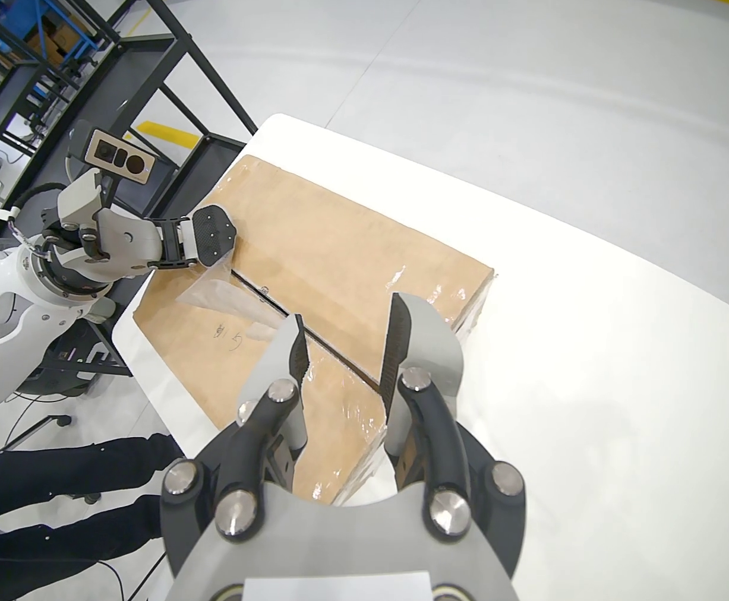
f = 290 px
1. I'd like the distance from the camera to the closed cardboard box @ 343,252. Roughly is fine.
The closed cardboard box @ 343,252 sits about 244 mm away.
2. So how far away from us is the spot at 614,149 in this picture? Roughly is fine.
That's 958 mm.
3. farther from camera: the spot at 608,217 than the spot at 132,222?
yes
4. How much distance separates the camera from the spot at 414,102? Roughly is fine.
It's about 1254 mm away.
